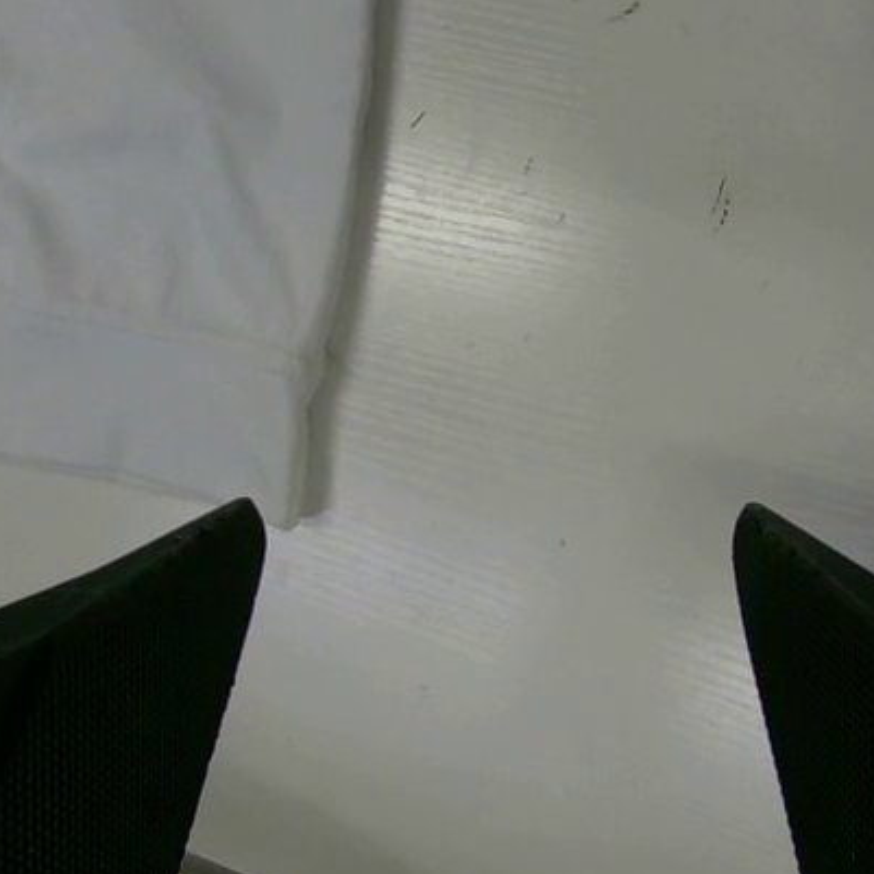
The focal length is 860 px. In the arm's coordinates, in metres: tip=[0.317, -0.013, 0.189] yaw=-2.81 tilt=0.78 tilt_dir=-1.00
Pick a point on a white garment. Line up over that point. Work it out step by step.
White garment: pixel (90, 99)
Spot straight below the gripper: (625, 409)
Offset right in the image: about -0.222 m
Offset up in the image: about 0.123 m
Image right, in the arm's axes = (cos(yaw), sin(yaw)) = (cos(-2.81), sin(-2.81)) = (-0.946, -0.326)
Image up, in the arm's axes = (-sin(yaw), cos(yaw)) = (0.326, -0.946)
Move = offset right * image right + offset up * image up = -0.222 * (-0.946, -0.326) + 0.123 * (0.326, -0.946) = (0.250, -0.044) m
Target = tip + move = (0.317, -0.013) + (0.250, -0.044) = (0.567, -0.057) m
Length of the move = sqrt(0.250^2 + (-0.044)^2) = 0.254 m
Lined up already (within 0.02 m)? 0.254 >= 0.02, so no
